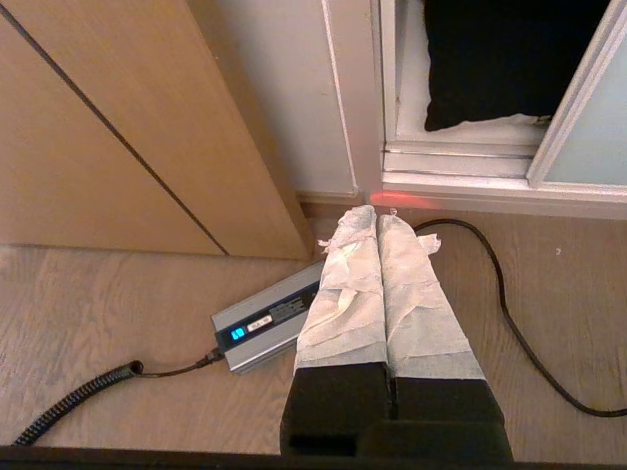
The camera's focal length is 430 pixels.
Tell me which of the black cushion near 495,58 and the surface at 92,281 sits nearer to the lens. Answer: the black cushion near 495,58
